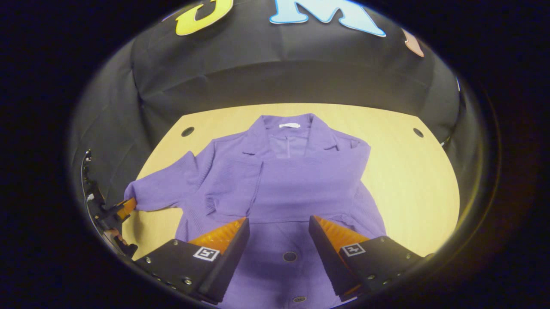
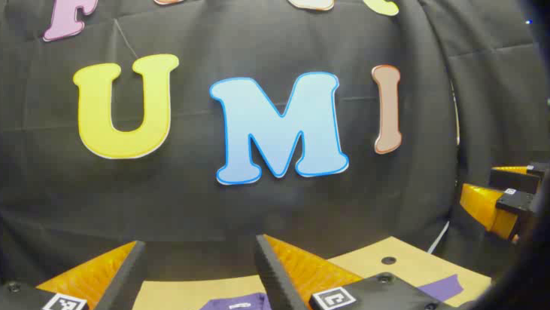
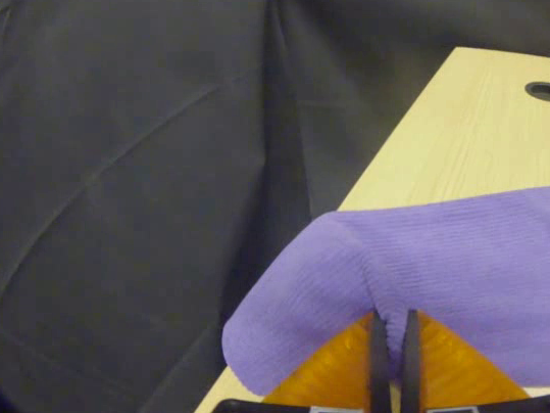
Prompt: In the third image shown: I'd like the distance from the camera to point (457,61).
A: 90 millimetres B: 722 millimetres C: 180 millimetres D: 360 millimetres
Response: D

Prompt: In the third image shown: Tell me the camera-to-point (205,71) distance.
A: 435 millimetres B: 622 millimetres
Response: B

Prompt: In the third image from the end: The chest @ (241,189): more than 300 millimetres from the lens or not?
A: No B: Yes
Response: A

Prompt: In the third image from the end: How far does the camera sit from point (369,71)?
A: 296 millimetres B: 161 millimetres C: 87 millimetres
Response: A

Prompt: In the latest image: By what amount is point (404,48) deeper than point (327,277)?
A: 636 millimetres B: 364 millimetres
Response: B

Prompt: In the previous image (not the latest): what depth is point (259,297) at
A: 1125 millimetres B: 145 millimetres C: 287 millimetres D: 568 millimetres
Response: D

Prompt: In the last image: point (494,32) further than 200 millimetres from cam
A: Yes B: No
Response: A

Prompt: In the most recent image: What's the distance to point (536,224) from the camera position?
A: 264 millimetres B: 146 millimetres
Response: B

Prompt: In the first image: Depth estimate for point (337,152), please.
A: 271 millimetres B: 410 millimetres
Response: A

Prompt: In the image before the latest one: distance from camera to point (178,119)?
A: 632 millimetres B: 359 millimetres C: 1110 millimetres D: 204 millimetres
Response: A

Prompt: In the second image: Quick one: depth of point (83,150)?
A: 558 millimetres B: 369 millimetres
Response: A

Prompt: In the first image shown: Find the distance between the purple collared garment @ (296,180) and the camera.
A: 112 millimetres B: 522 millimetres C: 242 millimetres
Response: C

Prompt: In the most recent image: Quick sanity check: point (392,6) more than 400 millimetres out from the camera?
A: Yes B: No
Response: A

